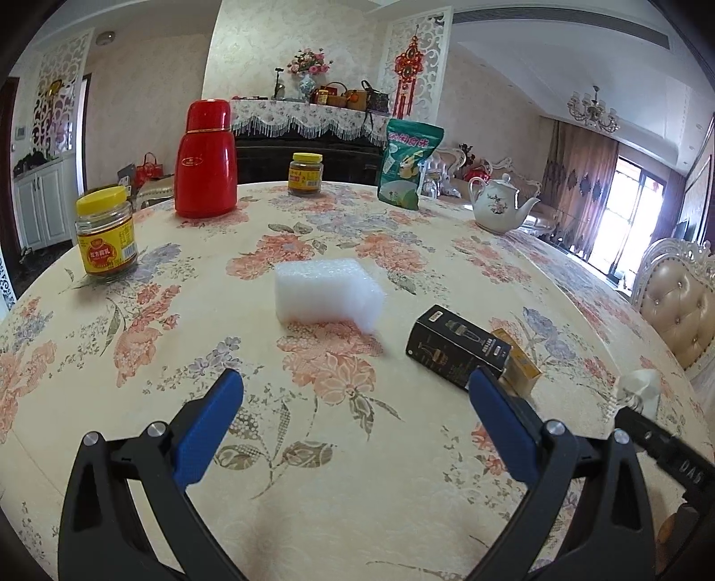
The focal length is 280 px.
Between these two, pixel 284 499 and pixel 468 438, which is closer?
pixel 284 499

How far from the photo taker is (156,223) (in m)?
0.416

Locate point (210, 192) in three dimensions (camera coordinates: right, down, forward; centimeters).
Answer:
(-27.6, -19.2, 44.2)

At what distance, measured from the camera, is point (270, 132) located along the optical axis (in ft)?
6.313

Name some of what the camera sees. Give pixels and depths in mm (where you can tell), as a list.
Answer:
- red thermos [205,161]: 411 mm
- black carton [455,347]: 205 mm
- foam block [327,293]: 244 mm
- green pouch [410,165]: 651 mm
- paper cup [639,389]
- padded chair [679,304]

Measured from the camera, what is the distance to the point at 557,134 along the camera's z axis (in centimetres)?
371.9

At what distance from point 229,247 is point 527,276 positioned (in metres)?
0.525

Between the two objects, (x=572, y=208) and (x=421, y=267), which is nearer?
(x=421, y=267)

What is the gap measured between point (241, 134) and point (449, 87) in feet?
9.134

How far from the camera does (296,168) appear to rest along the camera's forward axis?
0.630 m

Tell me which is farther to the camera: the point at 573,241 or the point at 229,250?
the point at 573,241

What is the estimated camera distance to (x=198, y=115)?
1.205 ft

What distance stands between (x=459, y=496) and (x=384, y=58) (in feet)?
10.942

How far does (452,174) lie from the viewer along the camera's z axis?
123.20 inches

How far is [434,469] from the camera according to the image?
148mm

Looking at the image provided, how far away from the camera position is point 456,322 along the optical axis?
0.229m

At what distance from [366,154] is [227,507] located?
2765 millimetres

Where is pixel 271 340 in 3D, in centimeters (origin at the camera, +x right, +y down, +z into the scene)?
(-7.4, 4.0, 23.0)
